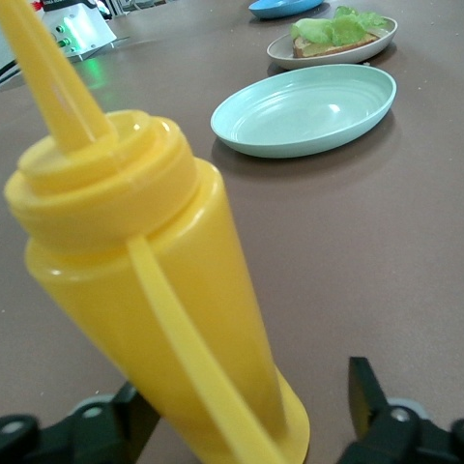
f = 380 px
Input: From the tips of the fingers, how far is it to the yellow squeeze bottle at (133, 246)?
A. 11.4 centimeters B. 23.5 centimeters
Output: A.
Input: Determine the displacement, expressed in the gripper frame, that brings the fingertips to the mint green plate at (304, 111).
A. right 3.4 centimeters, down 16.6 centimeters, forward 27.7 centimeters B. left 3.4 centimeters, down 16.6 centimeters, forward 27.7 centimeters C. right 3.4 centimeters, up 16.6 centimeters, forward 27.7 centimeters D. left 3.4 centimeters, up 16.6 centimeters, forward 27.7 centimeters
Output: C.
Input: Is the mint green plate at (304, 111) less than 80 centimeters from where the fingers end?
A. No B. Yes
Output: B.
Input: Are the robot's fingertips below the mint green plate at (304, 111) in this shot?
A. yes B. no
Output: A.
